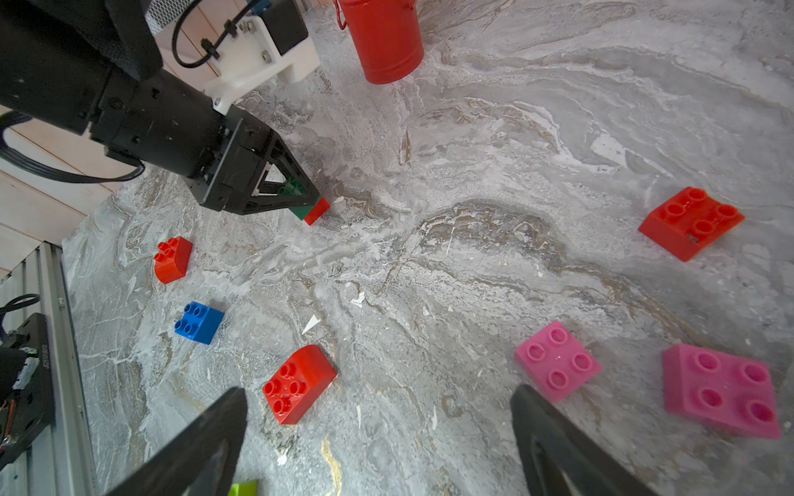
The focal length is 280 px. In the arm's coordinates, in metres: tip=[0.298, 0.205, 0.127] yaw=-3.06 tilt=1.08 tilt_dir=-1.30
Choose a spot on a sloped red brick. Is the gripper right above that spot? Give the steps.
Sloped red brick: at (690, 222)
Going straight down, the gripper lands at: (439, 422)
Offset right in the image ~ 0.174 m
Offset up in the image ~ 0.100 m
Image right, in the arm's axes = (cos(yaw), sin(yaw)) = (cos(-3.06), sin(-3.06)) = (-0.997, -0.082)
Image up, in the arm's axes = (-sin(yaw), cos(yaw)) = (0.082, -0.997)
Move = offset right * image right + offset up * image up = 0.174 * (-0.997, -0.082) + 0.100 * (0.082, -0.997) = (-0.165, -0.114) m
Target = tip + move = (0.298, 0.205) + (-0.165, -0.114) = (0.133, 0.091) m
Length of the move = sqrt((-0.165)**2 + (-0.114)**2) = 0.201 m
Lined up (within 0.02 m)? 0.201 >= 0.02, so no
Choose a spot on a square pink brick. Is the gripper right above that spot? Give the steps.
Square pink brick: at (558, 359)
Going straight down, the gripper lands at: (439, 422)
Offset right in the image ~ 0.078 m
Offset up in the image ~ 0.029 m
Image right, in the arm's axes = (cos(yaw), sin(yaw)) = (cos(-3.06), sin(-3.06)) = (-0.997, -0.082)
Image up, in the arm's axes = (-sin(yaw), cos(yaw)) = (0.082, -0.997)
Move = offset right * image right + offset up * image up = 0.078 * (-0.997, -0.082) + 0.029 * (0.082, -0.997) = (-0.075, -0.035) m
Target = tip + move = (0.298, 0.205) + (-0.075, -0.035) = (0.223, 0.170) m
Length of the move = sqrt((-0.075)**2 + (-0.035)**2) = 0.083 m
Lined up (within 0.02 m)? 0.083 >= 0.02, so no
